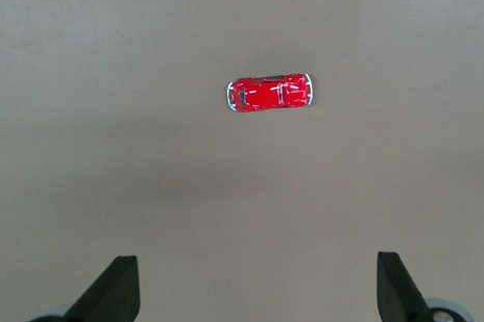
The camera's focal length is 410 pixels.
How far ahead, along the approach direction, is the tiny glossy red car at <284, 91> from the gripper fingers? It's 386 millimeters.
